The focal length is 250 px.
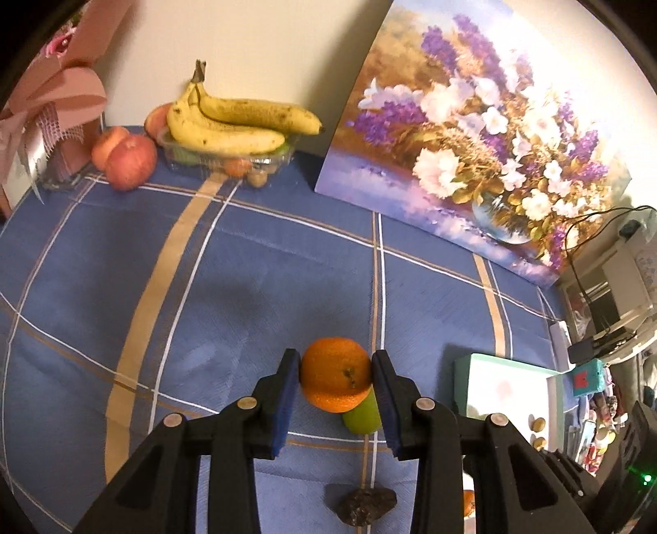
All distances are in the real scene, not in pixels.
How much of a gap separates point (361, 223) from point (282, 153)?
0.14 metres

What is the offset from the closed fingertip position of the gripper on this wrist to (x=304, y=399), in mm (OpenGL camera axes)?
(-24, -60, -70)

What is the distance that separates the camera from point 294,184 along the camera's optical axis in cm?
32.1

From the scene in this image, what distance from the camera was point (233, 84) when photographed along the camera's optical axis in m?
0.25

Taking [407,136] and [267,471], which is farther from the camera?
[407,136]

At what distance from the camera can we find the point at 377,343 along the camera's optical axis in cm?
24.8

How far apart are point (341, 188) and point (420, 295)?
0.566 feet

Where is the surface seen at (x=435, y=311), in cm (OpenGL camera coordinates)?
(12.7, -2.8, -29.2)

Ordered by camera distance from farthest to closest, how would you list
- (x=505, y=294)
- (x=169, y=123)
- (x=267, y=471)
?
(x=505, y=294)
(x=169, y=123)
(x=267, y=471)

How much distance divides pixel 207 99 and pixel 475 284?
469 mm

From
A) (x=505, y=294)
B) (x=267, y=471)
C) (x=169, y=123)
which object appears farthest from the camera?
(x=505, y=294)

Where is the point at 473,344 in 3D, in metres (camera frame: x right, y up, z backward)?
(0.184, -0.073, -0.286)

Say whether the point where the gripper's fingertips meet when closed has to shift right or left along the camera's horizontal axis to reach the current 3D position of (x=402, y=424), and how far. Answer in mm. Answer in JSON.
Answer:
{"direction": "right", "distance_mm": 21}

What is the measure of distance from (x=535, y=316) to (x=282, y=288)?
486 millimetres

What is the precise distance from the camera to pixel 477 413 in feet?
0.80

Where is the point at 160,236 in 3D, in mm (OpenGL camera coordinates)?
(-184, 56, -221)

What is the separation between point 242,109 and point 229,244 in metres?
0.17

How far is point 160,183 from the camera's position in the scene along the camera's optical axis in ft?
0.83

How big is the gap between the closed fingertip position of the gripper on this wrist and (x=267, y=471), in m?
0.13

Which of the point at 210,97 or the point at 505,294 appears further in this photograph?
the point at 505,294

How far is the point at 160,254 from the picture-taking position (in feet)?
0.70

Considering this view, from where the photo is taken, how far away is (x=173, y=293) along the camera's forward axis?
0.20m

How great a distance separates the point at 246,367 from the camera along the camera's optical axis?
197mm

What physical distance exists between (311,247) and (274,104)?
0.19 metres

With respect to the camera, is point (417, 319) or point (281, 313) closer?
point (281, 313)

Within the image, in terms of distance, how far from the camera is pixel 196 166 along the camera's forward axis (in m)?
0.28

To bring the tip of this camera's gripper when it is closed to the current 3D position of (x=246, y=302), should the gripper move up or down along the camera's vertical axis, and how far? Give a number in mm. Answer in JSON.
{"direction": "up", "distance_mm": 22}
